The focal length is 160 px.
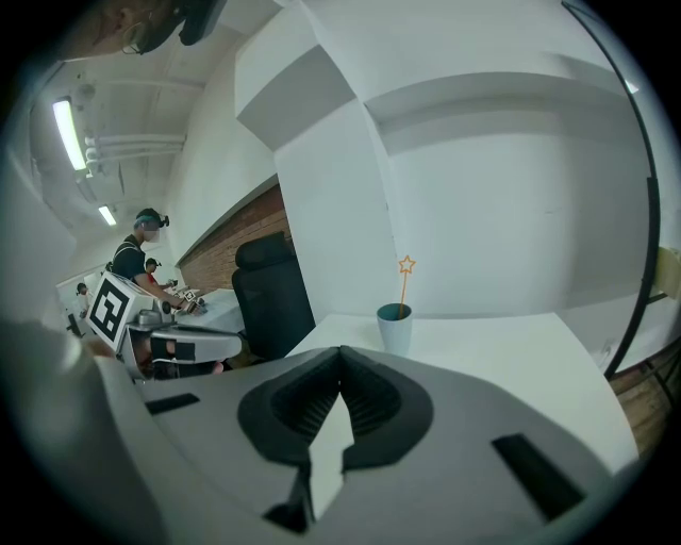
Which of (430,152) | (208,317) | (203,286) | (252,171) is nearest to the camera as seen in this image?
(430,152)

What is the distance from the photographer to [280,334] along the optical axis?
83.1 centimetres

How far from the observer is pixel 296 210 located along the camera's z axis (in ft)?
1.93

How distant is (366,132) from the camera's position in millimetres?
372

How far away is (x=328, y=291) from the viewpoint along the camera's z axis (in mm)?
623

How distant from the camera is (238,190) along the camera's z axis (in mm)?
826

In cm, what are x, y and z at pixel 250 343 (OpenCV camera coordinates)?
(-54.2, 43.6, 85.7)

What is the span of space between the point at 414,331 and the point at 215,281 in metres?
2.40

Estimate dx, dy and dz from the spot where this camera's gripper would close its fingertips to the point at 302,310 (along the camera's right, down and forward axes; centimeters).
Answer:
(-18.7, 14.9, 70.5)

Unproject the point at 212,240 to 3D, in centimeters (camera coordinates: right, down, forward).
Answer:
(-146.9, -36.3, 155.0)

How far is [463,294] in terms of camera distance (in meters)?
0.52

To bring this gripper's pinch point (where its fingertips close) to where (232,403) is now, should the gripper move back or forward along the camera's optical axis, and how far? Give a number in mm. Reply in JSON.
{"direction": "back", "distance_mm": 68}

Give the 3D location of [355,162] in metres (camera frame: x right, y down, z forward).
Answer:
(0.047, -0.321, 0.418)

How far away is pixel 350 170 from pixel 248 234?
101.1cm

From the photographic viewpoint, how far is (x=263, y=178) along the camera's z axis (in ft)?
2.29

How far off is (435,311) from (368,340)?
14.17 inches

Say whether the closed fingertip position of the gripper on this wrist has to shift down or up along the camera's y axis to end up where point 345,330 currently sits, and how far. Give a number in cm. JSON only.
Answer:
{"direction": "down", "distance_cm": 13.9}

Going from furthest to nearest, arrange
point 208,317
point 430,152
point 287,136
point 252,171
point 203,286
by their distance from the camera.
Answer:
point 203,286, point 208,317, point 252,171, point 287,136, point 430,152

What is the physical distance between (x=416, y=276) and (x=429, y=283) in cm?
5.9

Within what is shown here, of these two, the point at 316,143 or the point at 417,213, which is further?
the point at 417,213

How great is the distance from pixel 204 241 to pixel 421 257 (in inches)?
93.05

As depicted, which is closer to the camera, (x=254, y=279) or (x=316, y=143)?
(x=316, y=143)

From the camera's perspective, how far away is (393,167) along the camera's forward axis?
52.0 cm

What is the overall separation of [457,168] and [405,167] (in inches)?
7.03

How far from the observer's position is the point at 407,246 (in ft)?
1.93

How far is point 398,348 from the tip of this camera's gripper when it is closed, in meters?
0.27

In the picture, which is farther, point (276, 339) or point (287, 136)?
point (276, 339)
